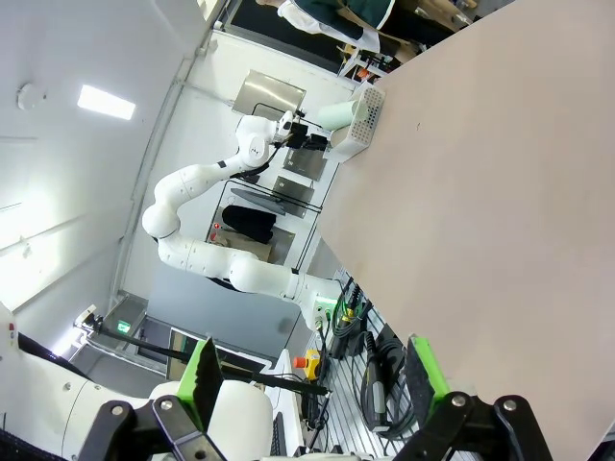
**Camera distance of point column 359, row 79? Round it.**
The range from the camera to point column 359, row 79 is 3.4 meters.

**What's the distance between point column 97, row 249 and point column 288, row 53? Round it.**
In the real scene, point column 97, row 249 and point column 288, row 53 are separated by 3.1 meters, point to point.

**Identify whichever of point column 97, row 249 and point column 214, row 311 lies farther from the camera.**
Between point column 214, row 311 and point column 97, row 249, the one that lies farther from the camera is point column 214, row 311.

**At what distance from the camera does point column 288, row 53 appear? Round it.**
From the lens, point column 288, row 53 is about 3.8 meters away.

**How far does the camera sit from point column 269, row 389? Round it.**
Looking through the camera, point column 269, row 389 is about 1.4 meters away.

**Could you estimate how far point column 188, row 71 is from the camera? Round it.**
Point column 188, row 71 lies at roughly 3.6 meters from the camera.

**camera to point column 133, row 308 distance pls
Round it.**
Looking through the camera, point column 133, row 308 is about 4.1 meters away.

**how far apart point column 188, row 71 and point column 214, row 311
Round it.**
Point column 214, row 311 lies at a distance from point column 188, row 71 of about 2.9 meters.

